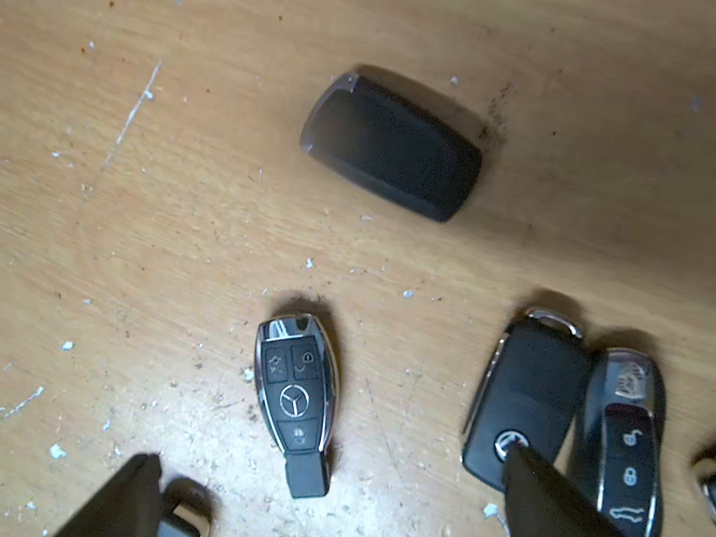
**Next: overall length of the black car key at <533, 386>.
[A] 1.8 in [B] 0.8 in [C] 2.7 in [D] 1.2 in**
C

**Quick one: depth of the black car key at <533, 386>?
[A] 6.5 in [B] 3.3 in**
A

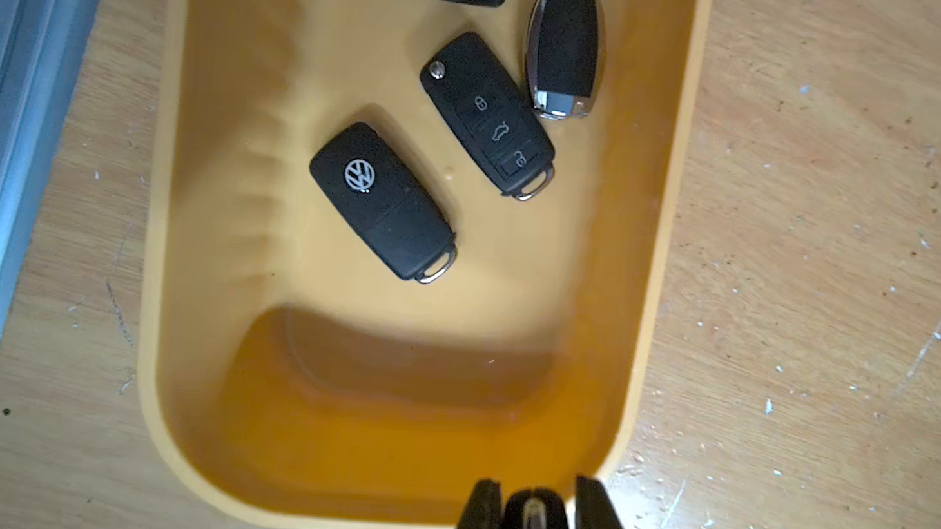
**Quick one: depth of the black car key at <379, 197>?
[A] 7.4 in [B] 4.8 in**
A

